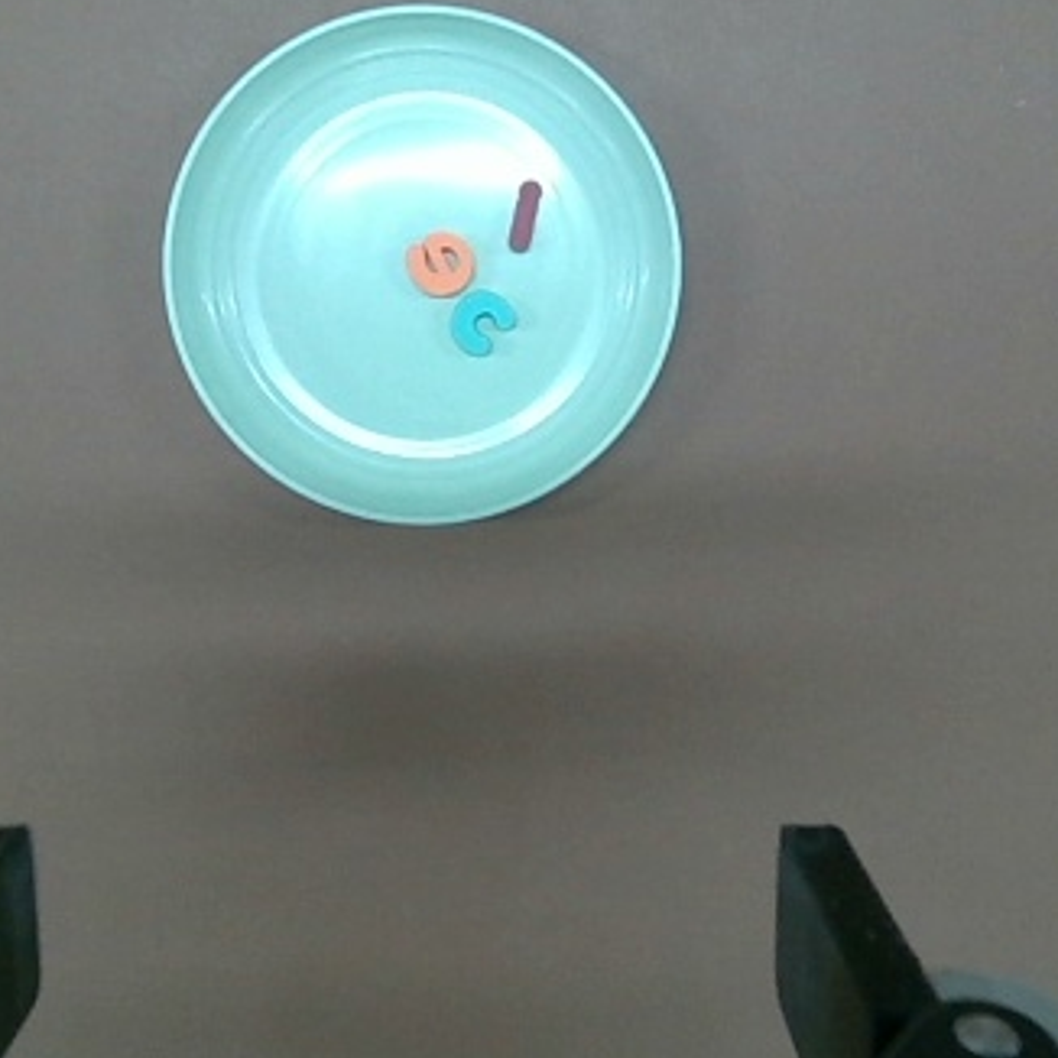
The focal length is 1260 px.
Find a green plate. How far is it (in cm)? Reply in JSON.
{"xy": [251, 397], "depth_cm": 49.4}
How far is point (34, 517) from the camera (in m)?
0.515
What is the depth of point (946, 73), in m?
0.497
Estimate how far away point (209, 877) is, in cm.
53.0
